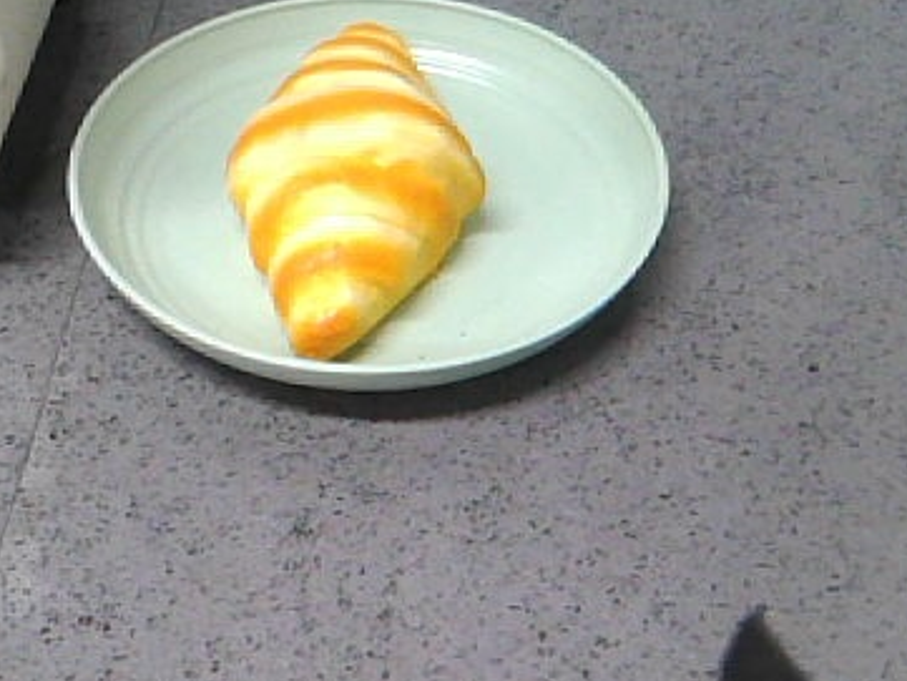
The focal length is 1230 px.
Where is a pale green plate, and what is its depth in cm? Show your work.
Location: (564, 232)
Endpoints: (69, 190), (667, 190)
Size in pixels = 667 − 69 = 598 px
Physical size ≈ 19.2 cm
Depth = focal length × physical size / size in pixels = 1230 × 19.2 / 598 = 39.5 cm
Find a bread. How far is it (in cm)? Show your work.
Location: (355, 182)
Endpoints: (249, 249), (454, 122)
Size in pixels = √((454 − 249)² + (249 − 122)²) = 241 px
Physical size ≈ 7.5 cm
Depth = focal length × physical size / size in pixels = 1230 × 7.5 / 241 = 38.3 cm
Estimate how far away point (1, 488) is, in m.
0.358
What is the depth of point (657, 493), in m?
0.355
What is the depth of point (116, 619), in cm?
33.0
